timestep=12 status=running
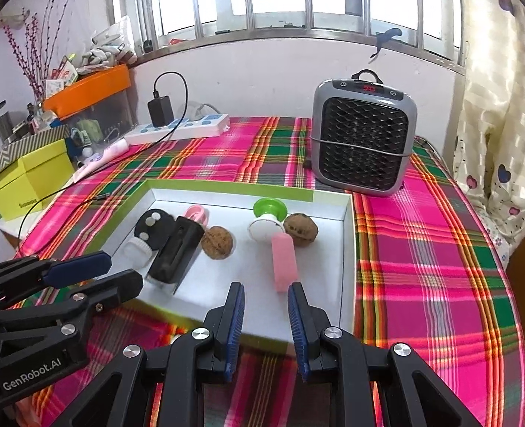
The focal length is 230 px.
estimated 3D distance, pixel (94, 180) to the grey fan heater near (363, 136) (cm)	45.6
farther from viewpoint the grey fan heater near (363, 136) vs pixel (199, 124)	pixel (199, 124)
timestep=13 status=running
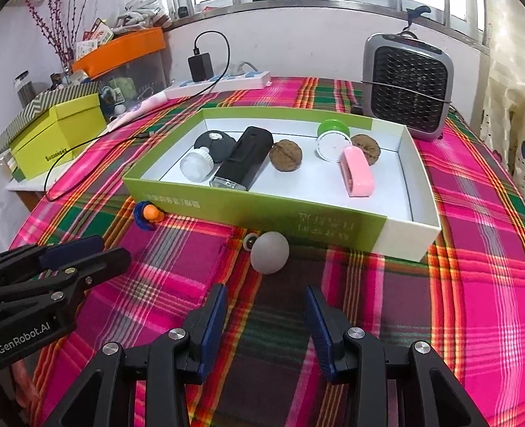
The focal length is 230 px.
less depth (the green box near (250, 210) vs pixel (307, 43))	green box near (250, 210)
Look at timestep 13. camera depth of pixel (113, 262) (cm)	12.3
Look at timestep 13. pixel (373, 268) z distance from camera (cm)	13.0
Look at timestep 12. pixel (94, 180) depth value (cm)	36.1
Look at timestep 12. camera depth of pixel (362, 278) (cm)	17.8
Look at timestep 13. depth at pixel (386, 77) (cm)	20.8
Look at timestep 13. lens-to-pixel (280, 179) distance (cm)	19.8
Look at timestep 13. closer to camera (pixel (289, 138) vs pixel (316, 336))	pixel (316, 336)
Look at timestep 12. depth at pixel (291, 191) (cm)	22.4
